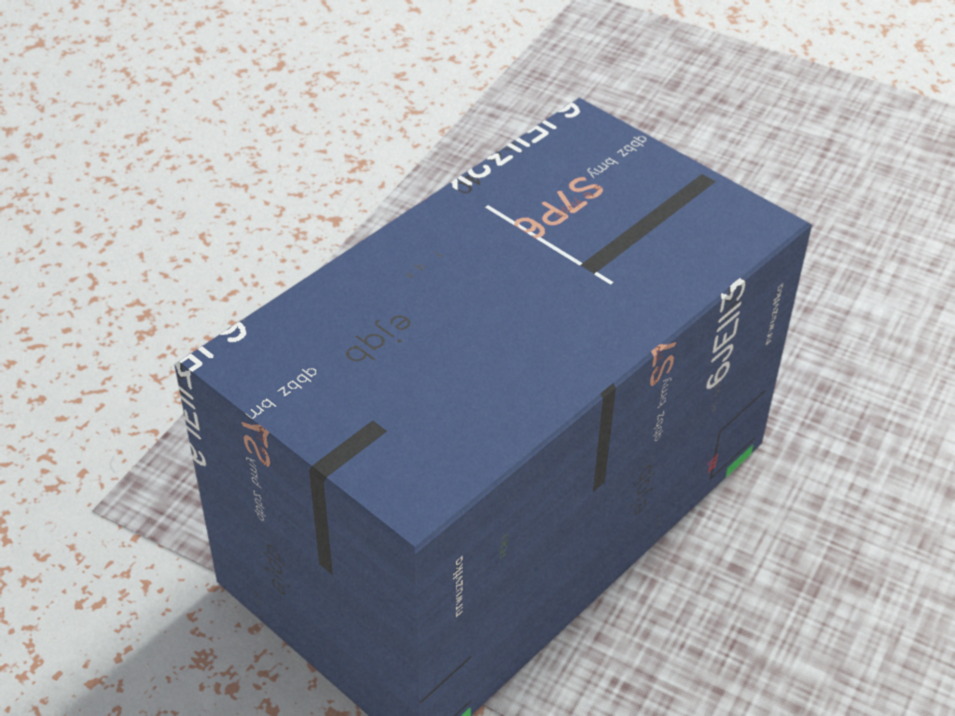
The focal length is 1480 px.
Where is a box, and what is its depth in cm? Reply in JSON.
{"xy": [490, 408], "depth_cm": 28.0}
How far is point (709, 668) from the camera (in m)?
0.326
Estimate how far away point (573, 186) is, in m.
0.326
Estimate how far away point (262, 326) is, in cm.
29.4
